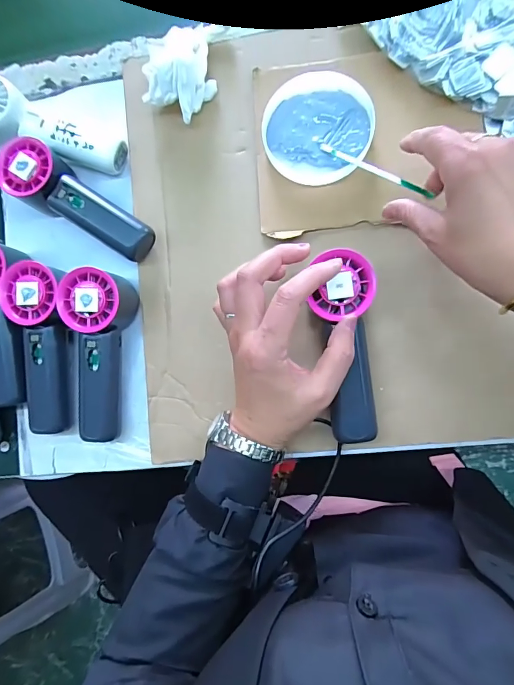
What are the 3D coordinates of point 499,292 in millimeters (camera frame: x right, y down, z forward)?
(151, -31, 248)

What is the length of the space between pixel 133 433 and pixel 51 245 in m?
0.211

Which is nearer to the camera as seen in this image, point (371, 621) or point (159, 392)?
point (371, 621)

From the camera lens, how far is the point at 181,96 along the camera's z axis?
1.214ft

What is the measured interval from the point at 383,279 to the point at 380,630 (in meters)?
0.257

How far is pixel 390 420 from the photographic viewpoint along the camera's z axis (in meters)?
0.351

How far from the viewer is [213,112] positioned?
40.0cm

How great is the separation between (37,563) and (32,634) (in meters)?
0.178

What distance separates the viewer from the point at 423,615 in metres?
0.201

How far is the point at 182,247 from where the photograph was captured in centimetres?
39.4

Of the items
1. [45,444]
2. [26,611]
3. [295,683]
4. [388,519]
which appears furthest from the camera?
[26,611]

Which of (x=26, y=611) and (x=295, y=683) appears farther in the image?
(x=26, y=611)

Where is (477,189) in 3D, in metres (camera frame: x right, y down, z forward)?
(0.135, -0.094, 0.243)

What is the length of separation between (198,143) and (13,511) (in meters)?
0.962

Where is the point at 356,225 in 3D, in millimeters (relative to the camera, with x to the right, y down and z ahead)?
(92, -109, 369)

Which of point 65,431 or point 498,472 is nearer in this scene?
point 65,431

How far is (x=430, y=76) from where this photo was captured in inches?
14.17

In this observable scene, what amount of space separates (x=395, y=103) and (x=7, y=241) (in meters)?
0.413

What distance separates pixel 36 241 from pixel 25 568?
1.196 metres

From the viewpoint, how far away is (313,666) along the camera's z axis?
186mm

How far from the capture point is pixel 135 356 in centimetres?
39.0

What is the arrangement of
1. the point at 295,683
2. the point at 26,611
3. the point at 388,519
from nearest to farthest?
1. the point at 295,683
2. the point at 388,519
3. the point at 26,611

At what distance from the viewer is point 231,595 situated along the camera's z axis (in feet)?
1.021
